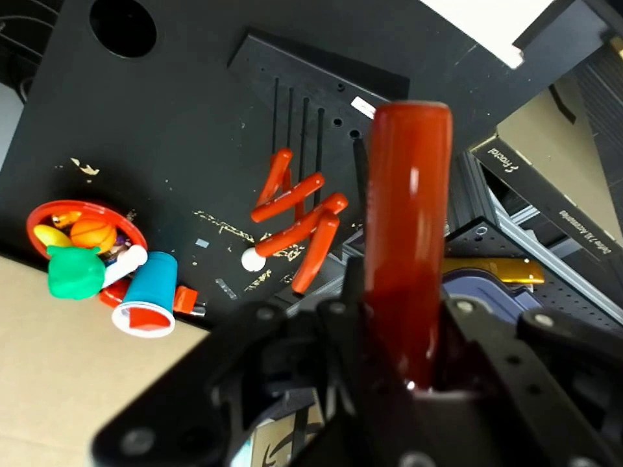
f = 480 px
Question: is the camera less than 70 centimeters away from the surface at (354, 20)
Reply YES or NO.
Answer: YES.

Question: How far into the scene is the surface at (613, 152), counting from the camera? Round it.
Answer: 170 centimeters.

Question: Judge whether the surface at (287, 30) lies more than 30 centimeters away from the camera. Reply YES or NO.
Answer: YES.

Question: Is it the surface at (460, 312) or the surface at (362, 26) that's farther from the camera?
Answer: The surface at (362, 26).

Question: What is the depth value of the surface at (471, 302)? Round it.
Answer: 14 centimeters.

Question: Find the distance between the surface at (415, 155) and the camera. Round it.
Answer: 12 centimeters.

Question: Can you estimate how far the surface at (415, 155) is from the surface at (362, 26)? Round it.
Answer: 45 centimeters.

